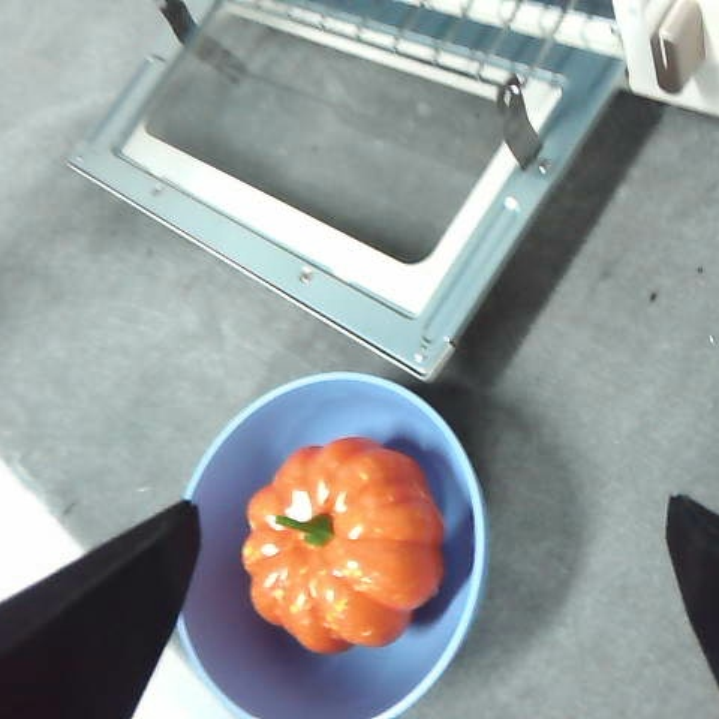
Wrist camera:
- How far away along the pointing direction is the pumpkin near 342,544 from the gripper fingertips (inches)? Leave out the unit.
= 4.1
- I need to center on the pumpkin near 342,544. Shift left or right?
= left
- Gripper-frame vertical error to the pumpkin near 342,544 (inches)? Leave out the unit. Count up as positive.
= -3.3
